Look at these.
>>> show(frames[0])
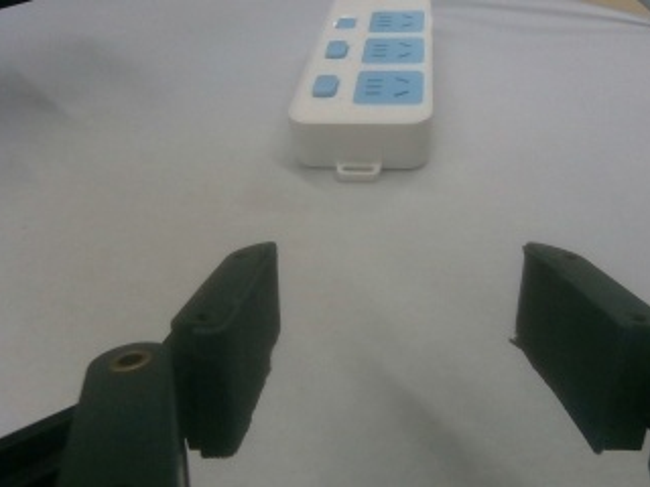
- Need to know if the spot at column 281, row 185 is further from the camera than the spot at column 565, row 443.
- yes
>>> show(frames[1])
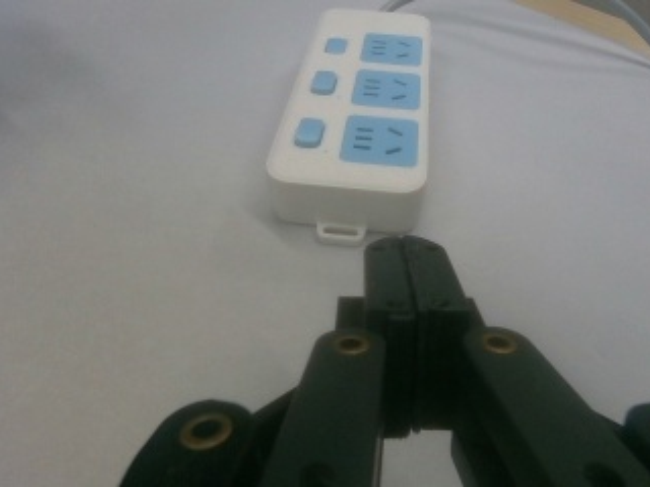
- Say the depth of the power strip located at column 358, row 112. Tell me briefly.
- Approximately 21.6 cm.
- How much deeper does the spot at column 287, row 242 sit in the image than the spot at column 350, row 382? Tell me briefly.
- I'd say 14.4 cm.
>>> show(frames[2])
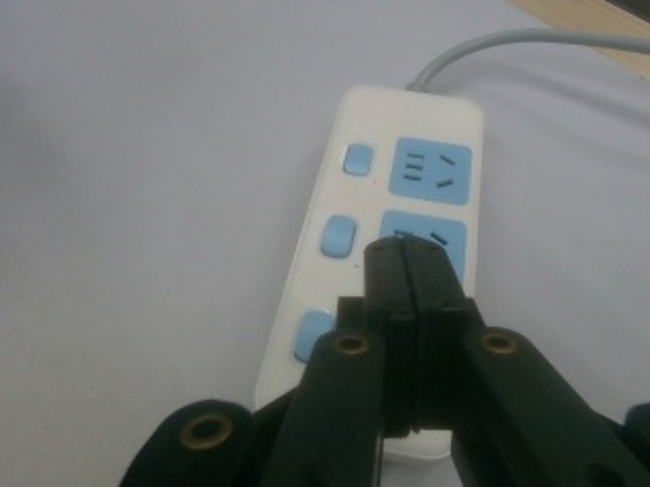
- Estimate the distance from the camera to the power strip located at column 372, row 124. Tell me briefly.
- I'd estimate 20.9 cm.
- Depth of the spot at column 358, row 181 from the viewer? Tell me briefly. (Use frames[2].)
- Estimated at 19.1 cm.
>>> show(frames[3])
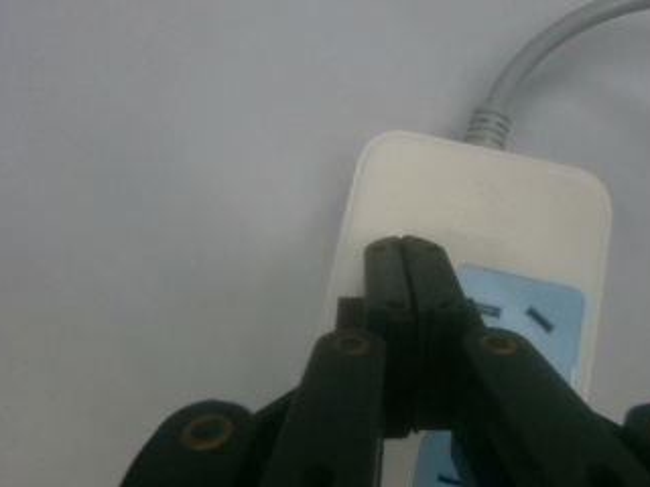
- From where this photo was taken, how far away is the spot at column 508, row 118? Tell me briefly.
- Close to 13.1 cm.
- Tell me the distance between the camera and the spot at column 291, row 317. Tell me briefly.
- That's 14.6 cm.
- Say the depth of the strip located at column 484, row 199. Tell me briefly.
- Roughly 11.8 cm.
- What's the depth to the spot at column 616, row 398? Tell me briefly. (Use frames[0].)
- The depth is 6.6 cm.
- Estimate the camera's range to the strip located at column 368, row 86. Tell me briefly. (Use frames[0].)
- Maybe 22.8 cm.
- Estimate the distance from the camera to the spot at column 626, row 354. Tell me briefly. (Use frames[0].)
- I'd say 6.4 cm.
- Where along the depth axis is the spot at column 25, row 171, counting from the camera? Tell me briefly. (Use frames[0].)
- 25.8 cm, roughly.
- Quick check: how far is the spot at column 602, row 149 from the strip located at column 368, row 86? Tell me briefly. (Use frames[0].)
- It comes to 12.8 cm.
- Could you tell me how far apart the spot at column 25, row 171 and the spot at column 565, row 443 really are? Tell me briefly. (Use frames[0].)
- It's about 29.1 cm.
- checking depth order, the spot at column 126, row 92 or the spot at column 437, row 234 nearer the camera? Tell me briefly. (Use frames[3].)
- The spot at column 437, row 234 is nearer.
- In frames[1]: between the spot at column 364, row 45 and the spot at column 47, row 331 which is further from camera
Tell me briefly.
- My answer is the spot at column 364, row 45.
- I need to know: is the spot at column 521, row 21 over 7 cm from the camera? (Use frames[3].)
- yes
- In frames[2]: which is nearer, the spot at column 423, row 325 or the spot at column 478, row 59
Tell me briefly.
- The spot at column 423, row 325 sits closer.
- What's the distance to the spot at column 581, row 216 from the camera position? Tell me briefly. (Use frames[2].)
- It's 21.3 cm away.
